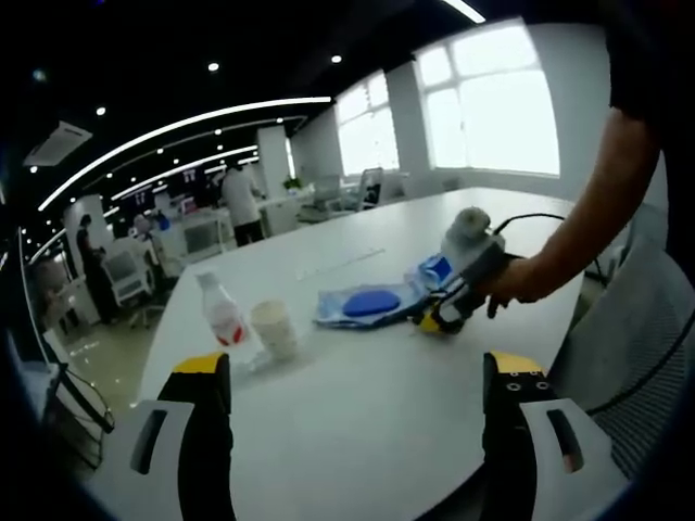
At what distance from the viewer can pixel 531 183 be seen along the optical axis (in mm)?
1665

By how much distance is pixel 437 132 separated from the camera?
249.1 cm

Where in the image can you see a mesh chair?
(635, 326)

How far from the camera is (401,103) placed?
266.1 centimetres

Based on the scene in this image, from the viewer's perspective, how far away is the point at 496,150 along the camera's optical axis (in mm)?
1905

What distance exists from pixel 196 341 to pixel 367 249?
1.883 feet

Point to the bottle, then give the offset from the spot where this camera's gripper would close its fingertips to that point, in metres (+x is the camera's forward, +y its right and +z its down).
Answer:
(223, 310), offset (0.152, -0.181, 0.020)

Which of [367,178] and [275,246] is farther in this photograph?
[367,178]

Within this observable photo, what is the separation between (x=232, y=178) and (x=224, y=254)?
6.010ft

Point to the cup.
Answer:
(275, 328)

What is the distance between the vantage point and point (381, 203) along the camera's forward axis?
8.217 ft

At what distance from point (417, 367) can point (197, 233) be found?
2.288 meters

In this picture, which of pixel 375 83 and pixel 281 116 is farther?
pixel 281 116

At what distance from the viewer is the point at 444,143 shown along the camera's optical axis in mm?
2466

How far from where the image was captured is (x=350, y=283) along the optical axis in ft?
1.816

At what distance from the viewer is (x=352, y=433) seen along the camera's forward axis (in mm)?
208

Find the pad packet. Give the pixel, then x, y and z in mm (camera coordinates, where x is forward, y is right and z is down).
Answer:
(367, 306), at (427, 22, 87)

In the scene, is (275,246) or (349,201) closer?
(275,246)

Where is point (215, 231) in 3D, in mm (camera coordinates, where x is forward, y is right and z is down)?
(1921, -1356, -278)

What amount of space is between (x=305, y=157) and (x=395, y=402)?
637.7 cm

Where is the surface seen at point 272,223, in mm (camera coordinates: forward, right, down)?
(2973, -1142, -511)
